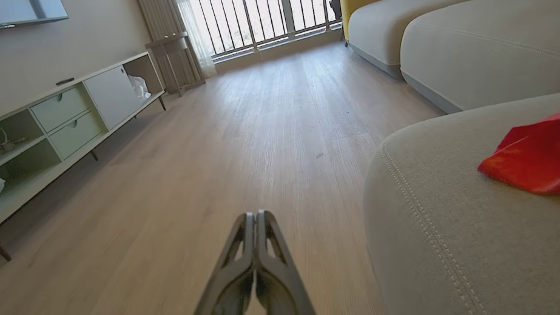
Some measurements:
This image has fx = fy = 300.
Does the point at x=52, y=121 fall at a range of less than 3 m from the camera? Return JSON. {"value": true}
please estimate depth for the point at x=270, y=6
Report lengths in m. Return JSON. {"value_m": 3.437}
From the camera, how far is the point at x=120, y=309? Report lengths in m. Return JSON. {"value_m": 0.744}
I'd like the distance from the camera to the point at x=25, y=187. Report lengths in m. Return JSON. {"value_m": 1.220}
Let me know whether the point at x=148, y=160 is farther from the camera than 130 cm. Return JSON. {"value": true}
